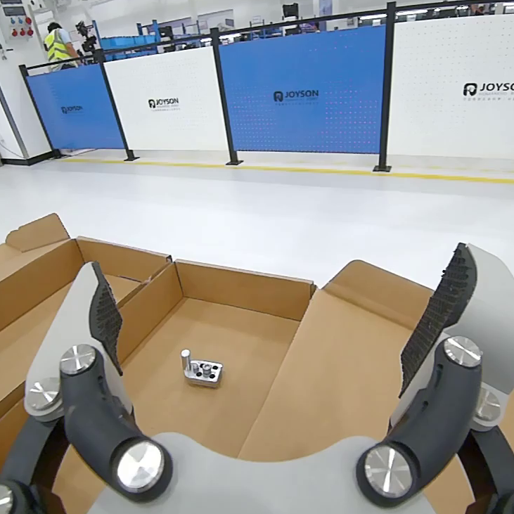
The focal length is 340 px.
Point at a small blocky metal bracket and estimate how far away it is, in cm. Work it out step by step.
Pixel: (202, 375)
Edge pixels: (181, 363), (220, 379)
Size in the image = sqrt((220 - 181)^2 + (379 - 363)^2) = 42 px
Actual size ≈ 4.8 cm
Depth = focal length * actual size / size in the image = 340 * 4.8 / 42 = 38.9 cm
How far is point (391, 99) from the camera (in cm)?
215.4
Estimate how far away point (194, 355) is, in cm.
42.0
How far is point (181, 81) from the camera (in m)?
2.81
